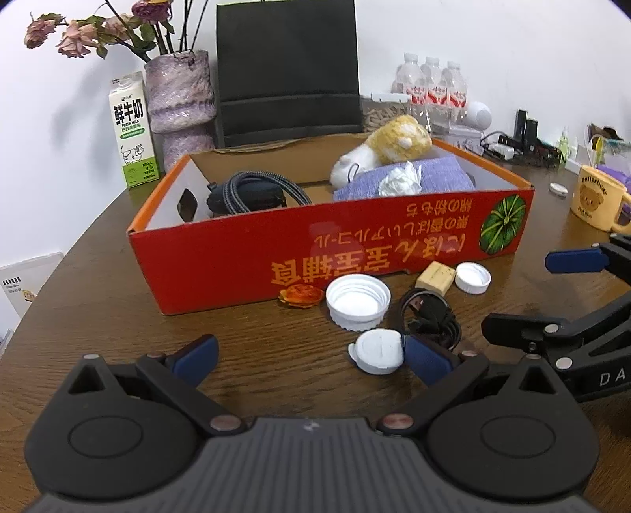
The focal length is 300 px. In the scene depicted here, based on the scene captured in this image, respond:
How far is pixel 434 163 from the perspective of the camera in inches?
10.24

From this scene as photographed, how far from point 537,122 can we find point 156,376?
1102 millimetres

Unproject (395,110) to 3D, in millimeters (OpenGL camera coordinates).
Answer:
(166, 306, -516)

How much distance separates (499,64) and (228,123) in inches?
29.55

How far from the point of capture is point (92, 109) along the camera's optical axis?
47.1 centimetres

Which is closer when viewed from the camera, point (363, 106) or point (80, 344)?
point (80, 344)

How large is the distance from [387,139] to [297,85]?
261 mm

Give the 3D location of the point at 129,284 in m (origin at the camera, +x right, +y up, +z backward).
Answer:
(-0.173, -0.019, -0.239)

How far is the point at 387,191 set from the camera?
24.8 centimetres

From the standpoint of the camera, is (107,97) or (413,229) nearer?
(413,229)

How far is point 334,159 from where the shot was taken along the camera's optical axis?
1.275 feet

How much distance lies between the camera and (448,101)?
56.9 centimetres

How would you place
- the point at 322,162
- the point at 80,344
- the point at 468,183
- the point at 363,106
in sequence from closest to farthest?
the point at 80,344
the point at 468,183
the point at 322,162
the point at 363,106

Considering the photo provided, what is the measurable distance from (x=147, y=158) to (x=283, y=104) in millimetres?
287

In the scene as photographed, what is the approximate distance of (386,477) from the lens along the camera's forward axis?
1.64 inches

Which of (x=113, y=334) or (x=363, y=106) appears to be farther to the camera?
(x=363, y=106)

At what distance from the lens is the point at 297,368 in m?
0.163

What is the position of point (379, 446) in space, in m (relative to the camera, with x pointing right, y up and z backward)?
(0.014, -0.037, -0.051)

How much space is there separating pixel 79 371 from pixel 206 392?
92mm

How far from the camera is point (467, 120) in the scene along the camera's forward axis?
1.967ft

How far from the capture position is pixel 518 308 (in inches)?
7.35

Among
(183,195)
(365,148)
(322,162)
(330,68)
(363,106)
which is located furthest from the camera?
(363,106)

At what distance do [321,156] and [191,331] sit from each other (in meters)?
0.290
